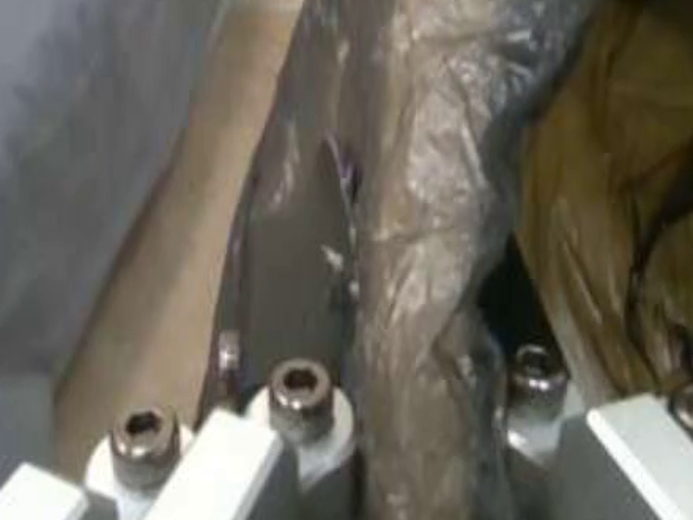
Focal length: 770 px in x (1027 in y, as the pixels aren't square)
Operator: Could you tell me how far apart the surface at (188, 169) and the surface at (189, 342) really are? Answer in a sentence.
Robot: The direct distance between the surface at (188, 169) and the surface at (189, 342) works out to 209 mm.
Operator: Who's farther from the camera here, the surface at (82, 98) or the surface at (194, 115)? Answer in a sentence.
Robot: Ranking the surface at (82, 98) and the surface at (194, 115) by depth, the farther comes out as the surface at (194, 115).
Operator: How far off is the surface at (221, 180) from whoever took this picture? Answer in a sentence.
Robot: Looking through the camera, the surface at (221, 180) is about 913 mm away.
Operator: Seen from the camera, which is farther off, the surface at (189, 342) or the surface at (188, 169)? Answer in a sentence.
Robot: Comparing the surface at (188, 169) and the surface at (189, 342), the more distant object is the surface at (188, 169).
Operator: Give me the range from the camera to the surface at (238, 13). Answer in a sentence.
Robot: The surface at (238, 13) appears at a camera distance of 1123 mm.
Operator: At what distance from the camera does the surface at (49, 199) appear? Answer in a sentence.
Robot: In camera coordinates, the surface at (49, 199) has a depth of 563 mm.
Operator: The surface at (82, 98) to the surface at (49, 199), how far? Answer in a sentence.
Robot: Taking depth into account, the surface at (82, 98) and the surface at (49, 199) are 72 mm apart.
